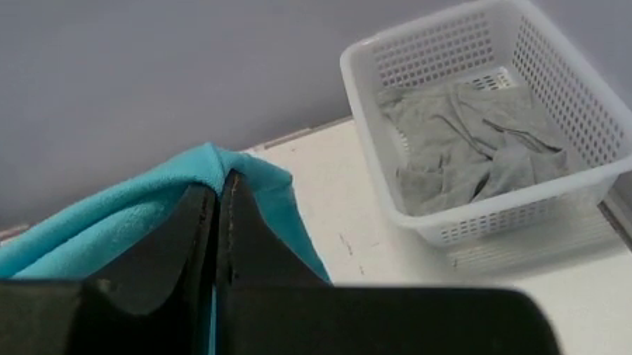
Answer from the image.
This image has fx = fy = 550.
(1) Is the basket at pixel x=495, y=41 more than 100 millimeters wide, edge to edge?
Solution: Yes
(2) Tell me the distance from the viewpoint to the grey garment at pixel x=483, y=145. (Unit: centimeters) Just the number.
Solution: 69.6
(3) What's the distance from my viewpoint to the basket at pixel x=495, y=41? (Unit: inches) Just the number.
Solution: 31.1
